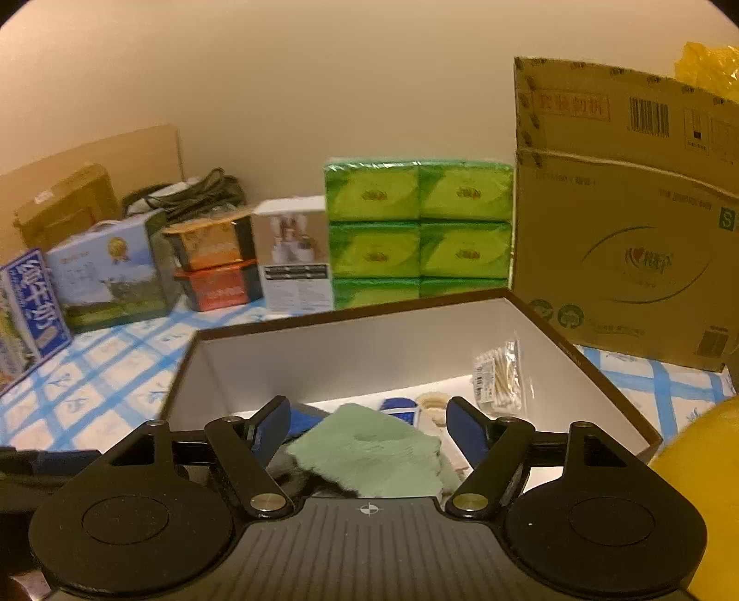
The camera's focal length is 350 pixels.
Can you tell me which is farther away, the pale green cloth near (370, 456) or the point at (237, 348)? the point at (237, 348)
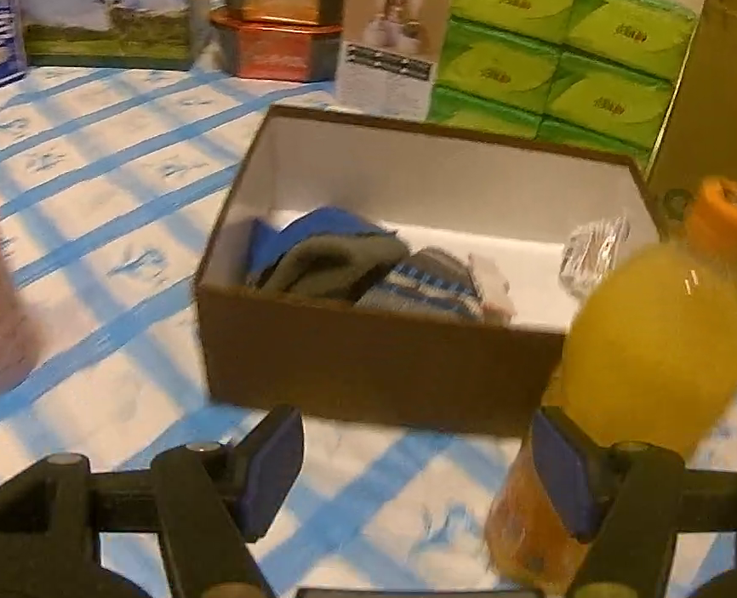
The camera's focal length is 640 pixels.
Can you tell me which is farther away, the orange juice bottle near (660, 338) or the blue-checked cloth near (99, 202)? the blue-checked cloth
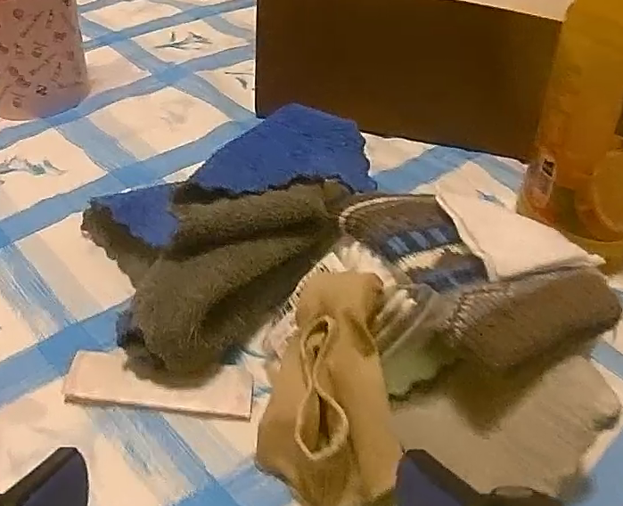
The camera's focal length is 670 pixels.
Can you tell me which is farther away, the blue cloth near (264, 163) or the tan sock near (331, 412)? the blue cloth
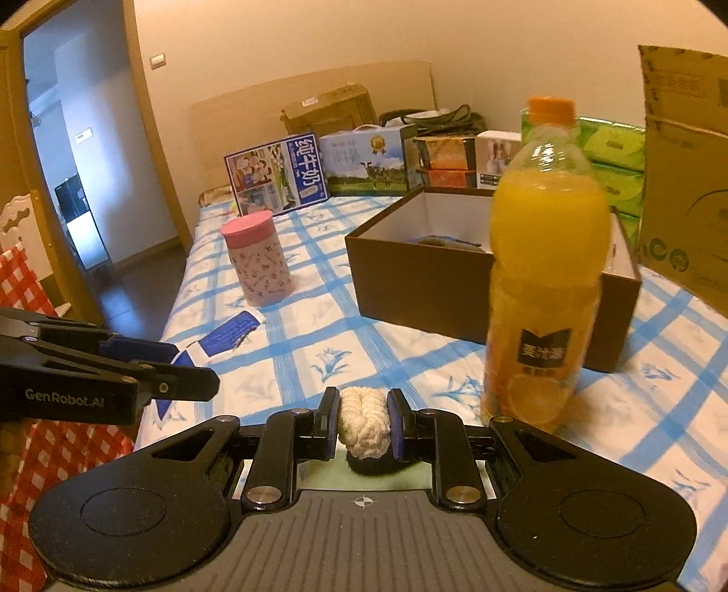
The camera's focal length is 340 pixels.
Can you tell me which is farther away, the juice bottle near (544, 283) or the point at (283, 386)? the point at (283, 386)
